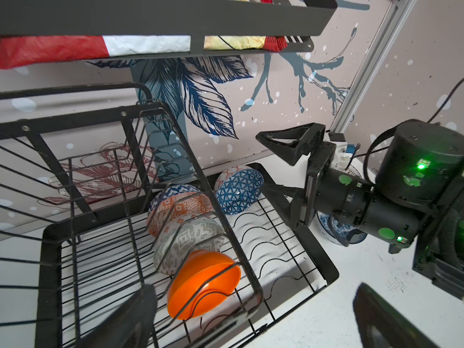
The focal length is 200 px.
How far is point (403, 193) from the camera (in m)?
0.192
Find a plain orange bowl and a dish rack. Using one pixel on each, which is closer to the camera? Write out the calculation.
Plain orange bowl: pixel (205, 263), depth ≈ 28.6 cm
Dish rack: pixel (60, 268), depth ≈ 32.8 cm
Comparison: 28.6 < 32.8
Closer to the camera: plain orange bowl
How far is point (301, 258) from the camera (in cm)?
41.3
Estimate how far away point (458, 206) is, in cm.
17.6
